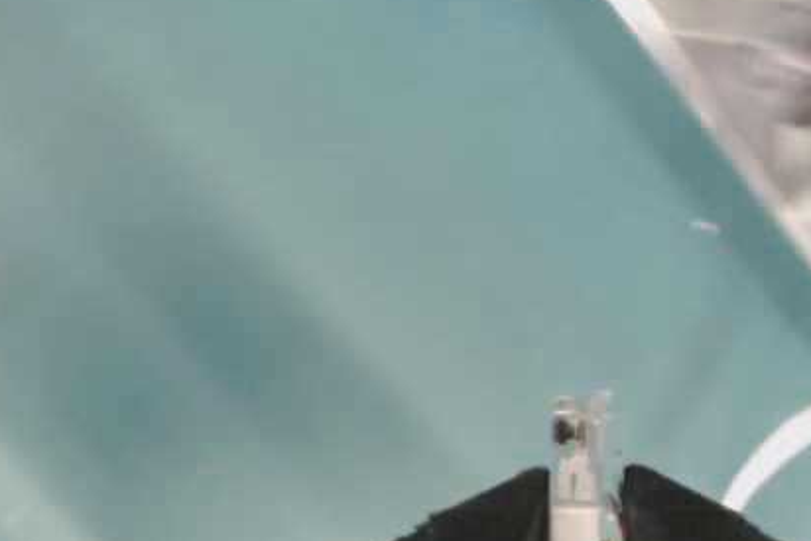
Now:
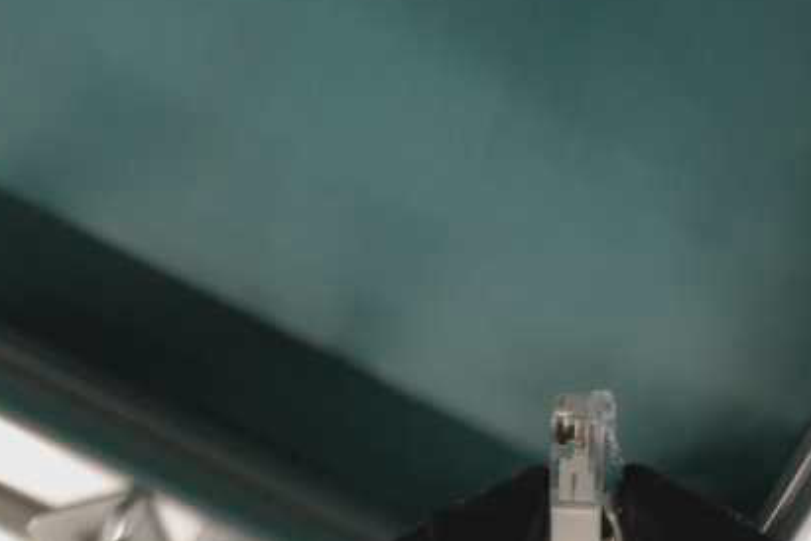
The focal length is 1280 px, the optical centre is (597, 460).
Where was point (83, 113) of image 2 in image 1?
out of view
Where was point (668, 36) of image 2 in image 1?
out of view
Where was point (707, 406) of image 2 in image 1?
out of view
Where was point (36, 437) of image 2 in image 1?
out of view
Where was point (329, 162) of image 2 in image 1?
out of view
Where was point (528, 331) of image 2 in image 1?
out of view
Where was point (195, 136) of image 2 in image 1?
out of view
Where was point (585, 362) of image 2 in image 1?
out of view
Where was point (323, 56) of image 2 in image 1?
out of view
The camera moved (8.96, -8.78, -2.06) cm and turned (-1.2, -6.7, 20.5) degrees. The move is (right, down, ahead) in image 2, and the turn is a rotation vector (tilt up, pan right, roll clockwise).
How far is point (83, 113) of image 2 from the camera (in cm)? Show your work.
In image 1: out of view, so can't triangulate
Depth by eye ≈ 21.3 cm
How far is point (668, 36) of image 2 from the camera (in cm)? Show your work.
In image 1: out of view, so can't triangulate
Depth by eye ≈ 21.4 cm
